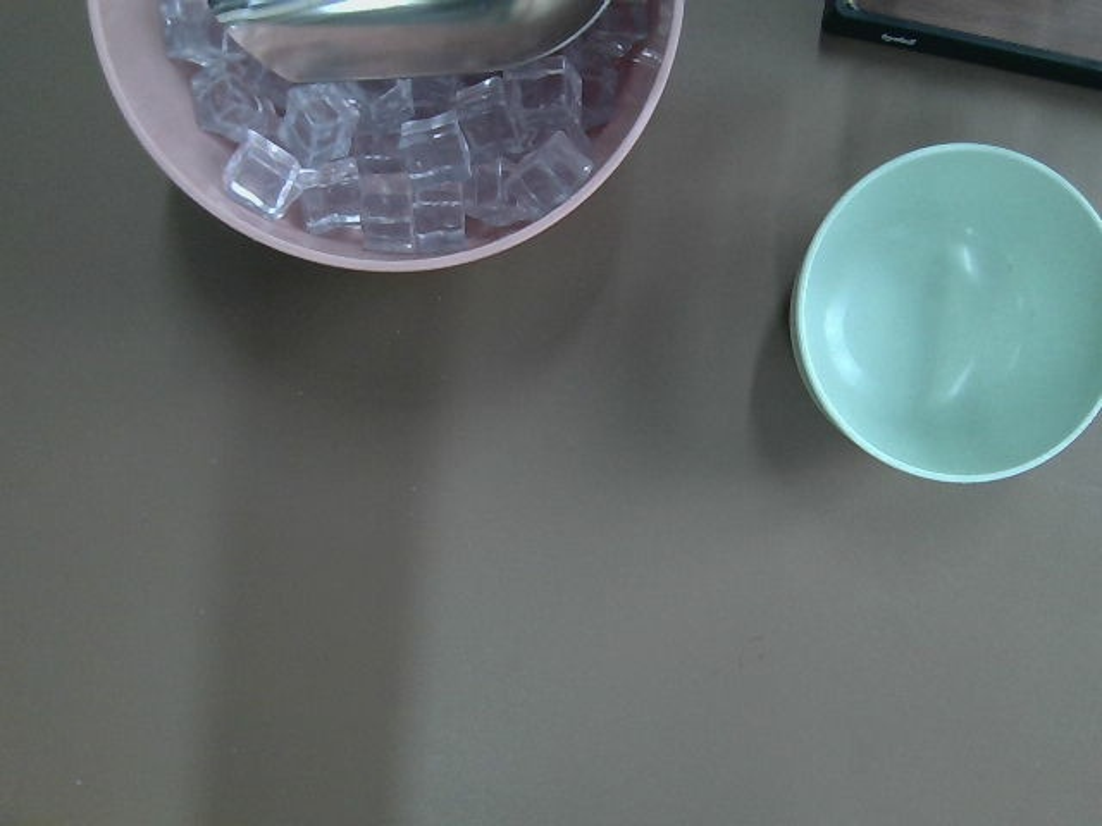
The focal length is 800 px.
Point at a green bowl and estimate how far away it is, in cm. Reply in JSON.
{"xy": [946, 310], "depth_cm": 36.5}
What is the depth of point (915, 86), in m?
0.37
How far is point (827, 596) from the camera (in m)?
0.37
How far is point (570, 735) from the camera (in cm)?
36.7
